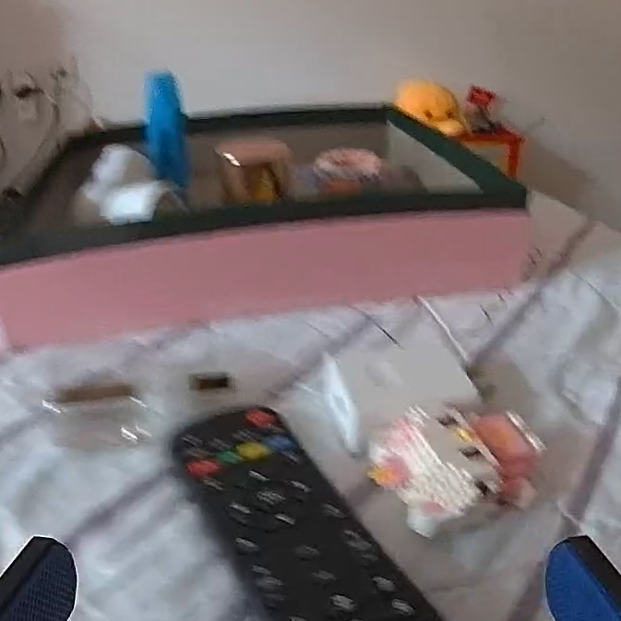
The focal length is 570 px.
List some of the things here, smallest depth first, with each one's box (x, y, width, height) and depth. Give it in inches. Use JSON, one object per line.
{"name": "small white box", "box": [323, 333, 158, 123], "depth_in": 7.9}
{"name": "blue bottle", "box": [146, 71, 45, 122], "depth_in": 14.0}
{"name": "orange plush toy", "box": [394, 80, 73, 57], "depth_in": 45.2}

